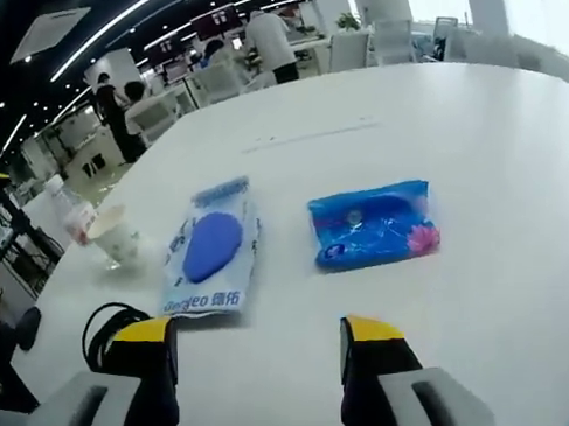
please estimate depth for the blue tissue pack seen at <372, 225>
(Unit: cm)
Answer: 24.1
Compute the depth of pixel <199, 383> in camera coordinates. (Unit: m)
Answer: 0.172
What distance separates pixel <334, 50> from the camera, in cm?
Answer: 120.9
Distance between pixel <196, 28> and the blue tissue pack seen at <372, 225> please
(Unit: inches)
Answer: 133.1
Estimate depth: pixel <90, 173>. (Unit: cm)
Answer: 387.0
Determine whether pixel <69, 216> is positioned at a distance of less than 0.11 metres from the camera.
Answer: No
